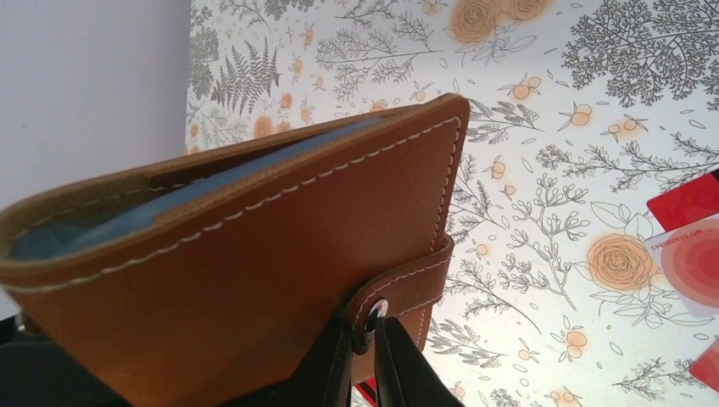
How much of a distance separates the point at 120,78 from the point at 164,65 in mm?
71

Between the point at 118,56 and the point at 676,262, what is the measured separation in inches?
27.58

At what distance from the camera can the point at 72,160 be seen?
0.528 meters

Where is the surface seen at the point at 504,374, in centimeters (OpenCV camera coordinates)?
(12.0, 14.0, 30.3)

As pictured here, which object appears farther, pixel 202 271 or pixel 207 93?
pixel 207 93

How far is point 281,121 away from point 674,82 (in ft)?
1.219

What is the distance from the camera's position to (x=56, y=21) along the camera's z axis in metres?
0.482

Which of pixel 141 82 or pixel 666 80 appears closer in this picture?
pixel 666 80

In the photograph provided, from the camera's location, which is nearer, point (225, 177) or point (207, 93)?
point (225, 177)

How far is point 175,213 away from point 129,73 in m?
0.640

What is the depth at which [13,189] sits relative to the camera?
0.485 meters

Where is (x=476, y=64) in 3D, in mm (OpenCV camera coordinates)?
(96, -118, 301)

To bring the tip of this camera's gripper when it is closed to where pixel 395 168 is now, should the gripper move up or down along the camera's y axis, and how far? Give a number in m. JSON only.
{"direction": "up", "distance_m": 0.042}

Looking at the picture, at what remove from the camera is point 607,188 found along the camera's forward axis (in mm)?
251

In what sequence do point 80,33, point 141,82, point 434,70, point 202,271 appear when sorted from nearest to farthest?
1. point 202,271
2. point 434,70
3. point 80,33
4. point 141,82

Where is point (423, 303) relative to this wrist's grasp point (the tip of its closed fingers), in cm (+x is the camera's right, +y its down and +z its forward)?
(1.7, -0.4, 1.6)

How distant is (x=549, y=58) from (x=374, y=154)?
0.857 ft

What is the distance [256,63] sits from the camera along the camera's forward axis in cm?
47.5

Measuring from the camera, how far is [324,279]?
80 mm

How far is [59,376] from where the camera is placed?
0.084 metres

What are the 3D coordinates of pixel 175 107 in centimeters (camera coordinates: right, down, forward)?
(-32.0, -17.2, 62.5)

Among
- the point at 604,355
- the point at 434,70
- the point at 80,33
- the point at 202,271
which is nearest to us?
the point at 202,271

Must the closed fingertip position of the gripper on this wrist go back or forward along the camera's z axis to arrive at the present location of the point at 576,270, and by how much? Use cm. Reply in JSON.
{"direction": "forward", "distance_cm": 17.1}

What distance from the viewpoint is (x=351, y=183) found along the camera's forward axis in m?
0.071

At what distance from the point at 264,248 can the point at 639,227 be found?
0.270 meters

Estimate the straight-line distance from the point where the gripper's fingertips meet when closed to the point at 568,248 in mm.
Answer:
230

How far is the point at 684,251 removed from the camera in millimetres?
227
